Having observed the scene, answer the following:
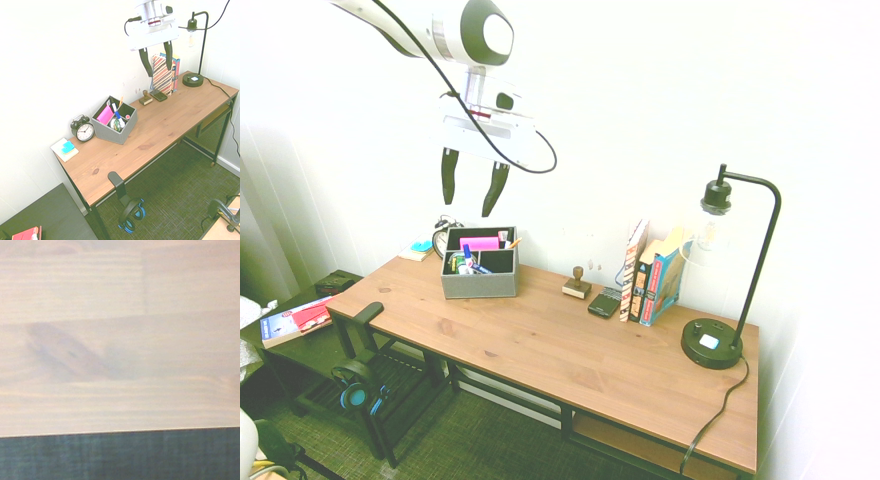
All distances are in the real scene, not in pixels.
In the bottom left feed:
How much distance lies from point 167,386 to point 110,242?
111mm

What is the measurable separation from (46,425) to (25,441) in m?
0.763

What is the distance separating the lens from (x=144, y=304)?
44.9 cm

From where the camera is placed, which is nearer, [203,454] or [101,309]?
[101,309]

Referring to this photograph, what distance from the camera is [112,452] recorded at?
1.215 m

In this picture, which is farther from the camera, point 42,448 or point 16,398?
point 42,448

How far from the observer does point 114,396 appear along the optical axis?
469 millimetres

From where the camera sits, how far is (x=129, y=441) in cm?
120.6

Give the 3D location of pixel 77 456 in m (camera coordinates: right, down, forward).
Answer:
(-0.081, 0.185, 1.223)

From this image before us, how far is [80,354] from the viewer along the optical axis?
0.461 m

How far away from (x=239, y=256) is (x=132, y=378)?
0.372ft

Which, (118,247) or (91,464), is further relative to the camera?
(91,464)

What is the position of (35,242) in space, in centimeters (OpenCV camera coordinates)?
(-5.8, -8.0, 44.1)

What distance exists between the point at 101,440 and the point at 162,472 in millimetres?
131

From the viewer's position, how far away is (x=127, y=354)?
460 mm

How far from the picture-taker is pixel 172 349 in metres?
0.458

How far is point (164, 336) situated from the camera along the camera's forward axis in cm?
45.5

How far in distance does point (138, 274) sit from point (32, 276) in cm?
7.3

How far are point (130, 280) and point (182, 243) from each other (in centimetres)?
4.3

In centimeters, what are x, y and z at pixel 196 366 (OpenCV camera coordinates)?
(5.5, 0.5, 46.0)

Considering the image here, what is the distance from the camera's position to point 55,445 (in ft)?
4.006
